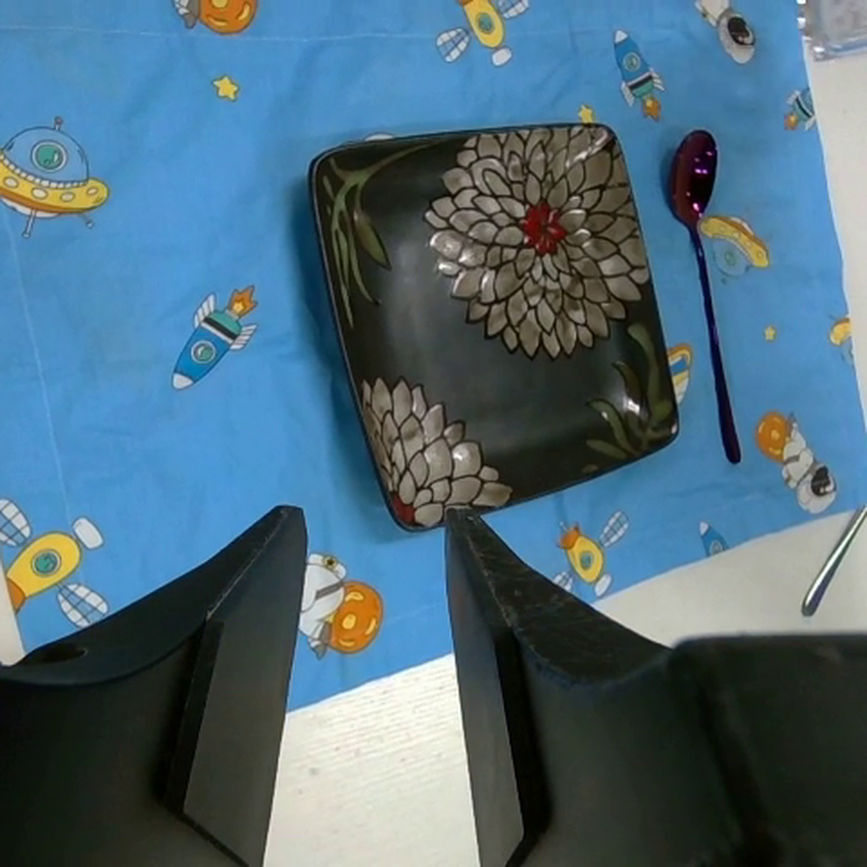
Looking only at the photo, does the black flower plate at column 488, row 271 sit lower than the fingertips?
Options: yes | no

no

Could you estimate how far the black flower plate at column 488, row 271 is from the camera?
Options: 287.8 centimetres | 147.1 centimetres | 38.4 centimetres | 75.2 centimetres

38.4 centimetres

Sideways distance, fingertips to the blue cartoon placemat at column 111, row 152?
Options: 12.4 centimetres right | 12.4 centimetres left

12.4 centimetres left

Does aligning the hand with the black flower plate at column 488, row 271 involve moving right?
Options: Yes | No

Yes

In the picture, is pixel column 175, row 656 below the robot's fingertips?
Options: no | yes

yes

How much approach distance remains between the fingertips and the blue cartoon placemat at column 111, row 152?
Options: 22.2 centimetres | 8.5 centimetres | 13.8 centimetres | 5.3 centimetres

22.2 centimetres

